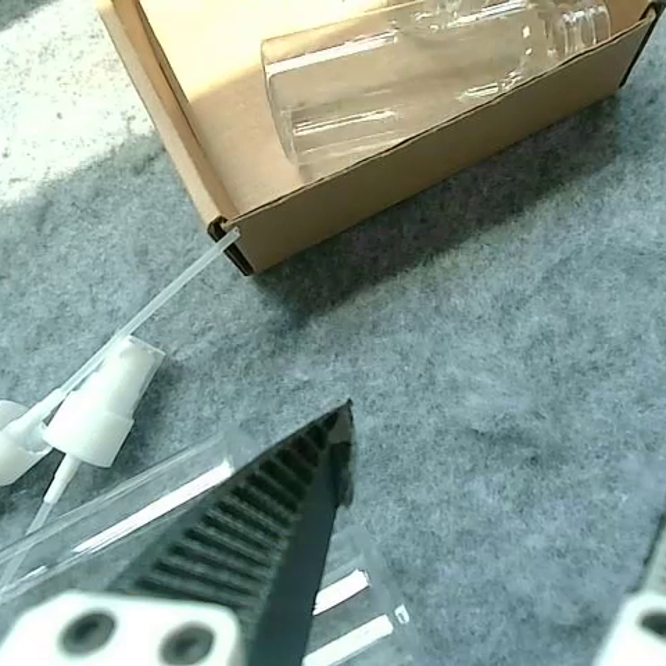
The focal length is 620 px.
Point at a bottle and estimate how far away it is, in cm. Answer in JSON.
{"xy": [357, 83], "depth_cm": 23.5}
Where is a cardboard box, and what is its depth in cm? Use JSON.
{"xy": [190, 54], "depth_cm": 24.5}
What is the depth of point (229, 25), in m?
0.247
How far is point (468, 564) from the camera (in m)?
0.188
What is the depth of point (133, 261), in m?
0.226
